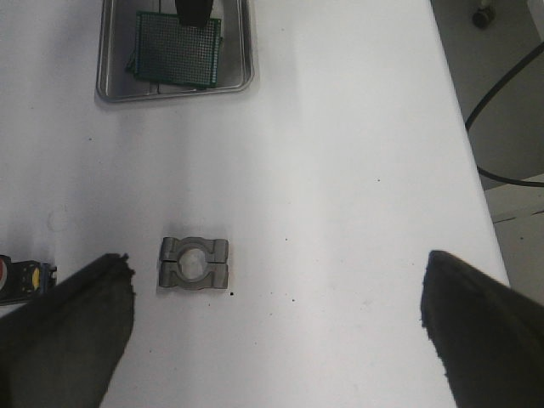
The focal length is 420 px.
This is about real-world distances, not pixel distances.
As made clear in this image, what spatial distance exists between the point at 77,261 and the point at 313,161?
21.5 cm

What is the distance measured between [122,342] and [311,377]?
242mm

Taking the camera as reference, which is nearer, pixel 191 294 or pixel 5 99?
pixel 191 294

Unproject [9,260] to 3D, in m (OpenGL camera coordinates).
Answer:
(-0.179, -0.050, -0.288)

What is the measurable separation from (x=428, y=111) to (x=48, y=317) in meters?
0.365

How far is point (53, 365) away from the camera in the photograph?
0.073m

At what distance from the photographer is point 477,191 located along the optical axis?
35.3cm

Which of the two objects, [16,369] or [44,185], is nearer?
[16,369]

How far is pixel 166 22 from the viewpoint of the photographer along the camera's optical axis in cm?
42.5

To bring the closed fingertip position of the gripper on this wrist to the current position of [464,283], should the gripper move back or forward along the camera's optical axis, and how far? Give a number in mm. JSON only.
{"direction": "back", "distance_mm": 24}

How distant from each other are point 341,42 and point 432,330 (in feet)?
1.165

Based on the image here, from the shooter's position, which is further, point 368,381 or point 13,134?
point 13,134

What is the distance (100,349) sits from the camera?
92 mm

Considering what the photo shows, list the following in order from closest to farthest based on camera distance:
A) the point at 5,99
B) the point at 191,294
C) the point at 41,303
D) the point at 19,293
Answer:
1. the point at 41,303
2. the point at 19,293
3. the point at 191,294
4. the point at 5,99

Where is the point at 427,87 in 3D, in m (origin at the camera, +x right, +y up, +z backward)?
(0.144, 0.092, -0.390)

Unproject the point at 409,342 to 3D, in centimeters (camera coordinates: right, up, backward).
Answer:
(10.2, -11.6, -31.6)

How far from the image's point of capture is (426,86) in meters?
0.390

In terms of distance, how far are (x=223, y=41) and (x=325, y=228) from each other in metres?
0.213

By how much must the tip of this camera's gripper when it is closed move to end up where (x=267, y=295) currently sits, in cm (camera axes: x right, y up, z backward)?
(-0.4, -5.3, -21.6)

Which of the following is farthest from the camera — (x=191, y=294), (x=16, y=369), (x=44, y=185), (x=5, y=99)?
(x=5, y=99)

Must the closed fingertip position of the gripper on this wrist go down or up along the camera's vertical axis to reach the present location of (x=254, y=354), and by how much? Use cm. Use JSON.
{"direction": "down", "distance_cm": 9.3}

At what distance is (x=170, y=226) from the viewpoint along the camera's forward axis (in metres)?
0.357

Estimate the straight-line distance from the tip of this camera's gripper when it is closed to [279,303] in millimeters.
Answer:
222

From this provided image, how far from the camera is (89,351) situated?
3.41 inches

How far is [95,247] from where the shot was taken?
1.157 ft

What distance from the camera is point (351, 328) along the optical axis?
12.66 inches

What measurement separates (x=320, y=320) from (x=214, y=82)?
23.6 centimetres
